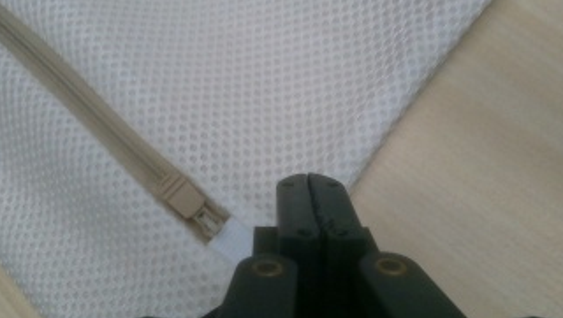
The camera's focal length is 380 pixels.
Q1. Let me check the distance from the point at (18, 108) to the zipper slider at (187, 199). [centimeters] No need to be exact. Number only.
A1. 9

Q2. How far apart are the point at (212, 9) and the point at (363, 301) in real space, point to point in centimeters? No need to be exact. Number only.
A2. 14

Q3. how far is it the point at (173, 109) to the point at (328, 53)
[centimeters] No need to be exact. Number only.
A3. 6

Q4. The zipper slider at (187, 199) is how far from the camera in centimeters? No need to be exact. Number only.
A4. 14

Q5. Tell me the distance between the camera and the point at (129, 57). [centimeters] No need to be exact. Number only.
A5. 16

Q6. Camera-to-point at (212, 9) range in centimeters? No need to be exact. Number only.
A6. 16

Q7. Which has the larger distance to the camera, the point at (363, 301) or the point at (173, 109)?
A7. point at (173, 109)

Q8. What's the range from the camera to the point at (315, 83) in centimeters? No need to be exact. Number only.
A8. 15

